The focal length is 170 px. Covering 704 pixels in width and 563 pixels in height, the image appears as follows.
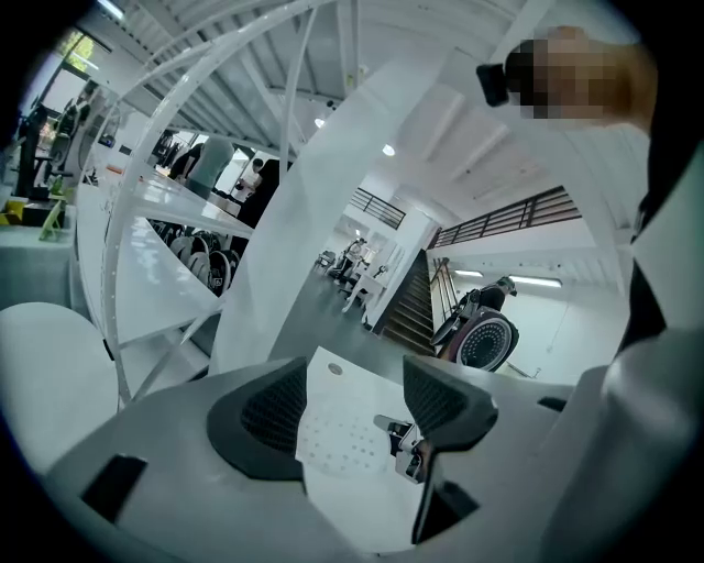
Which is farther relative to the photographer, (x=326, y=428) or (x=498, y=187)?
(x=498, y=187)

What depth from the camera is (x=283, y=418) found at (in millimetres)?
61

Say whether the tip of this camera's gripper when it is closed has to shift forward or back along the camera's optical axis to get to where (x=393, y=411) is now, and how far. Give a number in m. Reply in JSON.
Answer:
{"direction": "forward", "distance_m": 0.362}

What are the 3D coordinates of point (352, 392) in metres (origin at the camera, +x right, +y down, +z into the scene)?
(-0.010, 0.379, 0.489)

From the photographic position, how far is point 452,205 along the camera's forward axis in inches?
217.23

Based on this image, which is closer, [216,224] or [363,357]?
[216,224]

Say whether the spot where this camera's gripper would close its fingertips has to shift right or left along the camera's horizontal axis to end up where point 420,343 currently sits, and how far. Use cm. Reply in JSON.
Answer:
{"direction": "right", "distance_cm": 120.7}

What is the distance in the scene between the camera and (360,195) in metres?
5.825

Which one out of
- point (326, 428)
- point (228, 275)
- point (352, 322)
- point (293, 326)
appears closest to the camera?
point (326, 428)

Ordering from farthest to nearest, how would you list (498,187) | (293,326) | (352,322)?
(498,187) → (352,322) → (293,326)

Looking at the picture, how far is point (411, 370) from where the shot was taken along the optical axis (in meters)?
0.081

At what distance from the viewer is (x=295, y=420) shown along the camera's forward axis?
0.070 meters

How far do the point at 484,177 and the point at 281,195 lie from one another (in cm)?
643.6

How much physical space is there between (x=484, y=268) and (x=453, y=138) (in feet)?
12.893

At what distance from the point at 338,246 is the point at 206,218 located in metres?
5.564

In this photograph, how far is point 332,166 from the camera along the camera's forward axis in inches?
20.90

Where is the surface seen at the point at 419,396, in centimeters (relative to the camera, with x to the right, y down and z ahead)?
(3.3, 6.1, 7.1)

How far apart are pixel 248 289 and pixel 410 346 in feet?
9.289

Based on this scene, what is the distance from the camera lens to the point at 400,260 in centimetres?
277.6

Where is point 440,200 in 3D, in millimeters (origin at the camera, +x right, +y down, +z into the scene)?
(3260, -3010, 5592)

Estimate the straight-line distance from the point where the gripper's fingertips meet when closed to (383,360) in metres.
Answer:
2.186

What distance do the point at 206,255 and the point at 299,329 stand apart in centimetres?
120.6

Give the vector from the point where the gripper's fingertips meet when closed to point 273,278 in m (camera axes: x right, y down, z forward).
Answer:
(-0.314, -0.054, 0.467)

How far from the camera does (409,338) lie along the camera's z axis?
2.845 meters

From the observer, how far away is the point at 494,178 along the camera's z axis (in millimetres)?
3832

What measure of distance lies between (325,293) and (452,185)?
592.1 cm

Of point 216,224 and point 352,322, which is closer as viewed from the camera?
point 216,224
